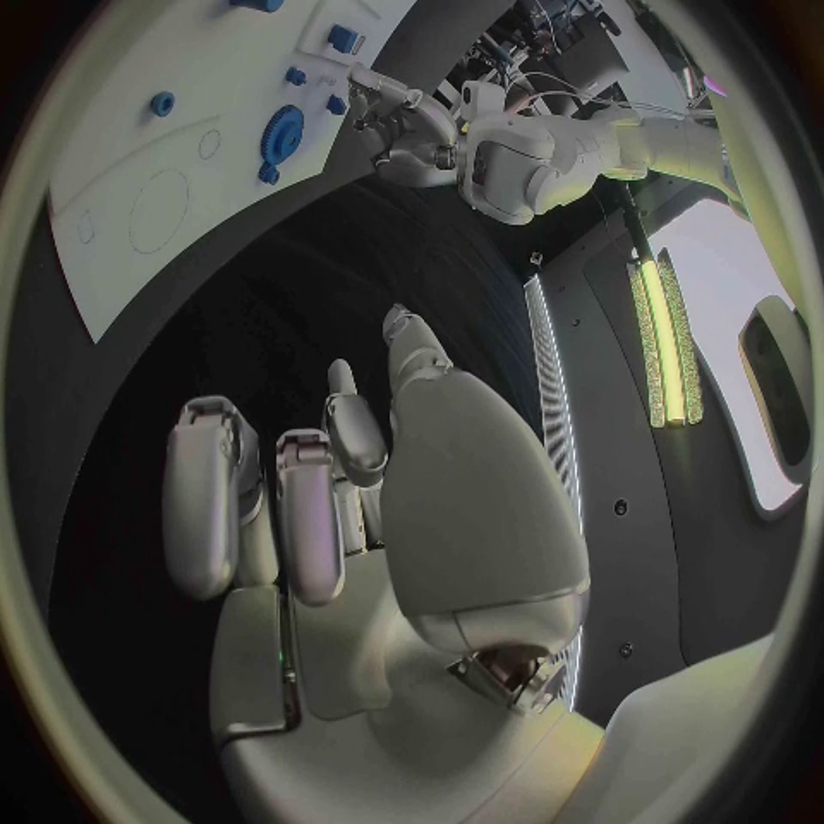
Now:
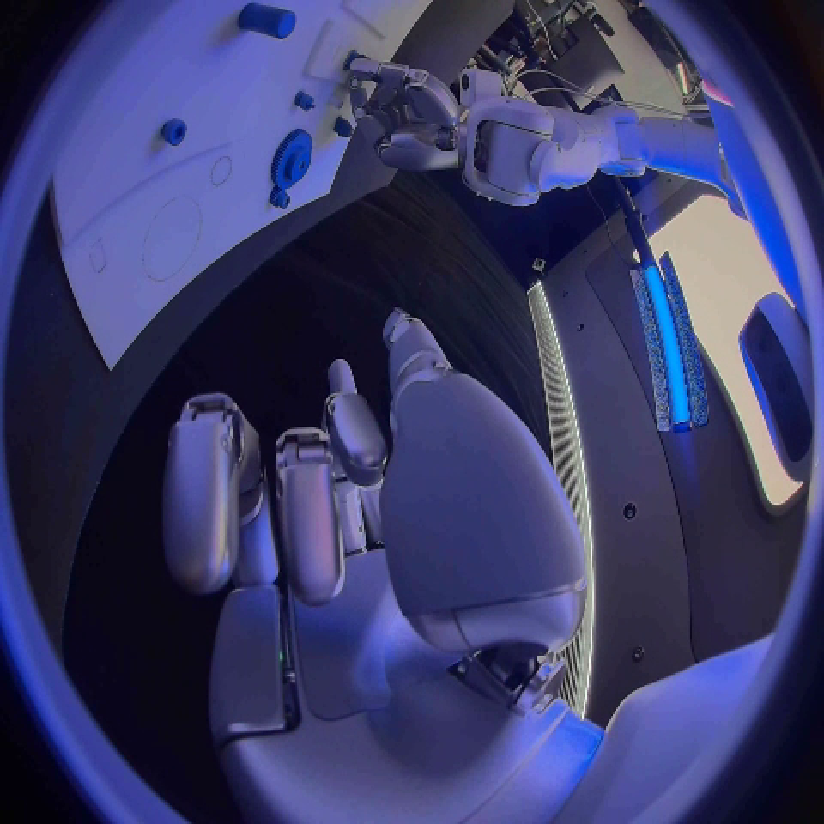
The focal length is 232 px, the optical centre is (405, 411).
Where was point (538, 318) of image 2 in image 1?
[534, 312]
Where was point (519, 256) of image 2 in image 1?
[516, 249]
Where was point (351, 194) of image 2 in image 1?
[344, 175]
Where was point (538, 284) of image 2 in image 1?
[534, 277]
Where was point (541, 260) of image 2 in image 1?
[539, 253]
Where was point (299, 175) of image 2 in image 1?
[290, 152]
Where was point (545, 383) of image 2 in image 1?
[539, 379]
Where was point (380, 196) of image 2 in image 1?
[377, 182]
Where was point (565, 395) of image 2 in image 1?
[559, 391]
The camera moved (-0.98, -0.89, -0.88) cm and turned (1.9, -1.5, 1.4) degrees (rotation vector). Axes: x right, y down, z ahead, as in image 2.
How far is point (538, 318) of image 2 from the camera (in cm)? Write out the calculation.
Match in image 1: (534, 312)
Lens distortion: too large to triangulate
Depth ≈ 209.4 cm
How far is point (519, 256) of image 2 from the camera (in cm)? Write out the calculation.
Match in image 1: (516, 249)
Lens distortion: too large to triangulate
Depth ≈ 223.8 cm
